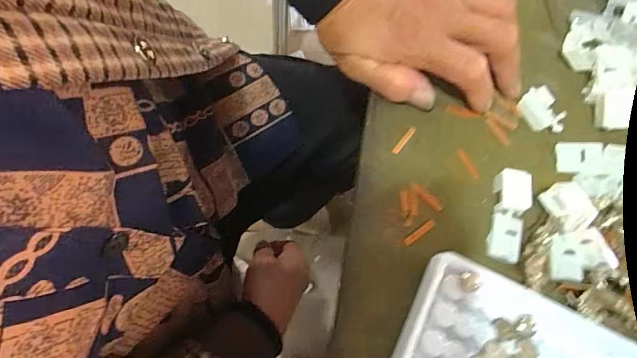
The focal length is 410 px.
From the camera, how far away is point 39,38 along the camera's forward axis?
0.522 feet

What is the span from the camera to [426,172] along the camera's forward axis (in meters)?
0.262

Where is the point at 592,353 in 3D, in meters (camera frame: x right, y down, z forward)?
(0.145, 0.092, 0.217)

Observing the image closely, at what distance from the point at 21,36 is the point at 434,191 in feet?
0.725

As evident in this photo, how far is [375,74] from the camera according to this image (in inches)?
10.42

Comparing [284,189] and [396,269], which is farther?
[284,189]

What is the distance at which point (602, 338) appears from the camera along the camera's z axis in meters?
0.219

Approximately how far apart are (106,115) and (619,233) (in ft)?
1.010

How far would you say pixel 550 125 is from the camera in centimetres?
27.7

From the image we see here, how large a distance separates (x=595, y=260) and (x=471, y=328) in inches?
3.83

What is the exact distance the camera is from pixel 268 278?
0.411m

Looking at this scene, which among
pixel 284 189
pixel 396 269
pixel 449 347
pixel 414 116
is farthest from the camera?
pixel 284 189

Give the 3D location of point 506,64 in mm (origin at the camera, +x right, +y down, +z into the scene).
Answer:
(119, -73, 260)

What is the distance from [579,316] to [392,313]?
0.099 metres

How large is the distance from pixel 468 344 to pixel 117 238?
0.188m

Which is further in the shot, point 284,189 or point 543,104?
point 284,189

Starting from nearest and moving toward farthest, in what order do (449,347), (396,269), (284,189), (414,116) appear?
(449,347), (396,269), (414,116), (284,189)

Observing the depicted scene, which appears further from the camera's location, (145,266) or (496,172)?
(496,172)

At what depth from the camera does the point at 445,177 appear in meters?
0.261

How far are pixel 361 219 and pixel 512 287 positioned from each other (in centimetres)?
9.1

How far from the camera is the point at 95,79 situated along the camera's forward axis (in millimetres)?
185

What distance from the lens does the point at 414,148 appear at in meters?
0.268

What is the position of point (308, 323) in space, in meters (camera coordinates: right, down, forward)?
(-0.022, 0.314, 0.893)
